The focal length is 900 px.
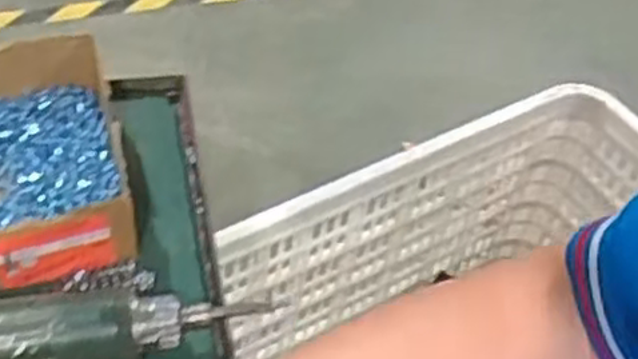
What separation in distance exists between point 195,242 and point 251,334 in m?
0.687

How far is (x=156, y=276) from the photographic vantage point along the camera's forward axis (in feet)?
1.564

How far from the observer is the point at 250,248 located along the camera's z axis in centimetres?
99.4

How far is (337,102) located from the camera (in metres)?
1.914

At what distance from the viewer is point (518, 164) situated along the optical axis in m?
1.295

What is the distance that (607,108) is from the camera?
1.208m

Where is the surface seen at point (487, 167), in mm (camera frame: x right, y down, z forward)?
(225, -16, 1251)

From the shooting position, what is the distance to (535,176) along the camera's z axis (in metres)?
1.330

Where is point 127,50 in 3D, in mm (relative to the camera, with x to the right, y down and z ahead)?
(-381, -258, 1773)

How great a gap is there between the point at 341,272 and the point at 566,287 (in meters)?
0.834

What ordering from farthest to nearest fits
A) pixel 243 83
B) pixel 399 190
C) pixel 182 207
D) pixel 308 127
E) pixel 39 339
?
pixel 243 83 > pixel 308 127 > pixel 399 190 > pixel 182 207 > pixel 39 339

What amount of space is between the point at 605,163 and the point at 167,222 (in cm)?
89.9

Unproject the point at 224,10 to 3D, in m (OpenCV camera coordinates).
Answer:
(-0.209, -0.377, 2.000)

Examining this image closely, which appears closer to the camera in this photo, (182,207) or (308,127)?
(182,207)

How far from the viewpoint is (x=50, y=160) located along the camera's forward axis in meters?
0.522

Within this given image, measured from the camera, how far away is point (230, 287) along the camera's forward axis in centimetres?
105.2

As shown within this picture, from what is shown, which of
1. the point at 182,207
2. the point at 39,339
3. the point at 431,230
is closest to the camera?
the point at 39,339

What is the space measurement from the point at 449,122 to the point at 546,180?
2.482ft

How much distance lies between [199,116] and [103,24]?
0.316 meters

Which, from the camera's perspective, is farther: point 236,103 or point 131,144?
point 236,103

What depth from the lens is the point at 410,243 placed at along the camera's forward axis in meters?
1.263

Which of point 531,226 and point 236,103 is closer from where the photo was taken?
point 531,226

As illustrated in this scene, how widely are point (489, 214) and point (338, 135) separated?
0.409 meters
